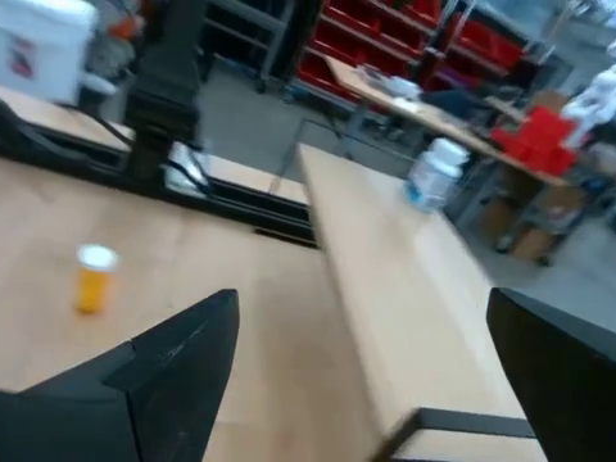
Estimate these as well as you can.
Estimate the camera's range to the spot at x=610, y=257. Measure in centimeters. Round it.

Roughly 458 centimeters

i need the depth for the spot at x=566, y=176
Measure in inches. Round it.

Roughly 121 inches

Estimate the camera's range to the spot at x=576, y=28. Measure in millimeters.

Roughly 4421 millimeters

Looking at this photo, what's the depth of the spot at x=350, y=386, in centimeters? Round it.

Roughly 43 centimeters

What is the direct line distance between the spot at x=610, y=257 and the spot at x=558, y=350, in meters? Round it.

Roughly 5.67 meters

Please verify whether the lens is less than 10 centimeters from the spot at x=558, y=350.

Yes

